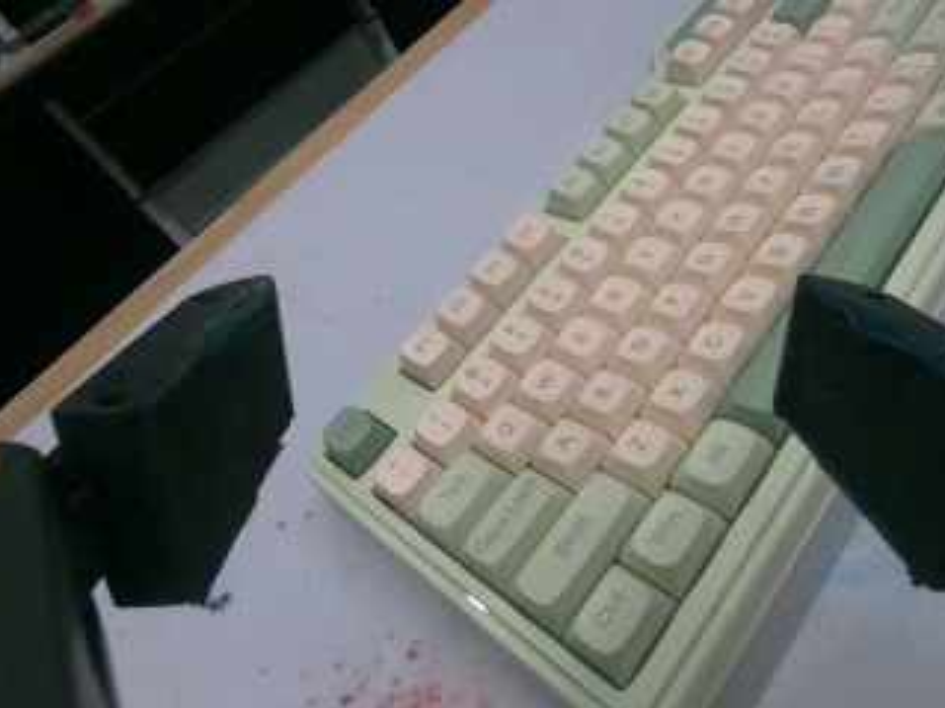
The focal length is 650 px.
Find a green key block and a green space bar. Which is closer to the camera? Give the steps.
Green key block: pixel (359, 436), depth ≈ 20.4 cm
Green space bar: pixel (860, 259), depth ≈ 18.1 cm
Compare the depths: 18.1 < 20.4
Closer: green space bar
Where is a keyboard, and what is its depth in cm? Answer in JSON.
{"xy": [564, 457], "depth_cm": 17.6}
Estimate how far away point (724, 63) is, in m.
0.268
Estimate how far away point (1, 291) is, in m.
1.454
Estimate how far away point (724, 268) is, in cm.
19.7
